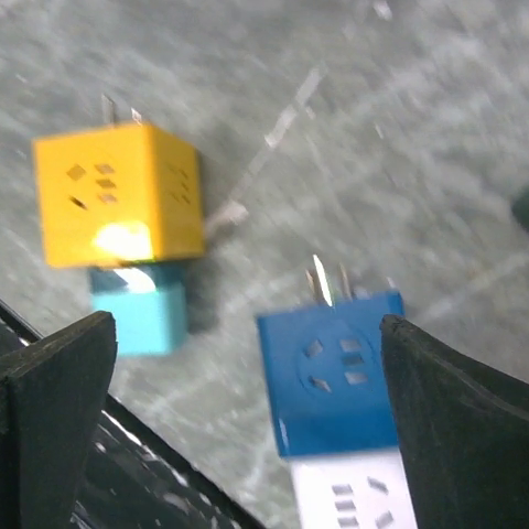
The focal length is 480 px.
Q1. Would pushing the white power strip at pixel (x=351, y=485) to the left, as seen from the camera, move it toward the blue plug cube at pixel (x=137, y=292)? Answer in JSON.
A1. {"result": "yes"}

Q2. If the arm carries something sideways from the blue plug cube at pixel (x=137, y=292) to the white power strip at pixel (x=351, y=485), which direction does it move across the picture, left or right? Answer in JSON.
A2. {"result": "right"}

